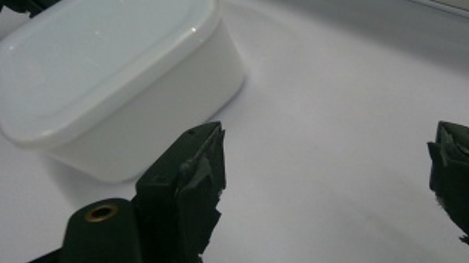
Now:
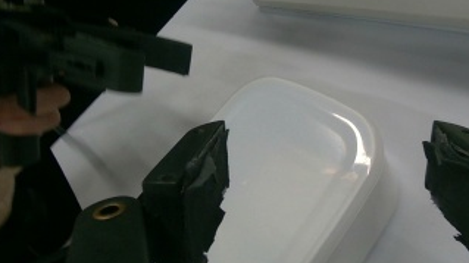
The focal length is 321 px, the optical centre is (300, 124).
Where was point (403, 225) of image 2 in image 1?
[291, 149]
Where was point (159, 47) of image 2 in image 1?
out of view
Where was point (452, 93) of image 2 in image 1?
[360, 41]
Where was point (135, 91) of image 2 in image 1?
moved
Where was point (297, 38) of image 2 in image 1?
out of view
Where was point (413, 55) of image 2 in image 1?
[334, 4]
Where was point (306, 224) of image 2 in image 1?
hidden
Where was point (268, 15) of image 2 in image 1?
out of view
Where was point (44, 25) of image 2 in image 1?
out of view
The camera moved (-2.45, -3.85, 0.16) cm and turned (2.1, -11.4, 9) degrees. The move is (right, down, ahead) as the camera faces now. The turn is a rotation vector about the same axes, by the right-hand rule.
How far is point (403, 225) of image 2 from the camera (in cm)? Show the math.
In image 1: (291, 149)
Lens distortion: small
Without the rotation = (291, 149) rotated by (-2.1, 11.4, -9) degrees = (360, 157)
Shift in y = 157 - 225 = -68 px
Pixels from centre = 157 - 124 = 33 px
Depth = (focal length × move down - pixels from centre × move ahead) / shift = (321 × (-3.85) - 33 × 0.16) / (-68) = (-1235.85 - 5.28) / (-68) = -1241.13 / (-68) = 18.3 cm
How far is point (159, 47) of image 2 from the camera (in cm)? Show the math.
In image 1: out of view, so can't triangulate
Depth ≈ 22.8 cm
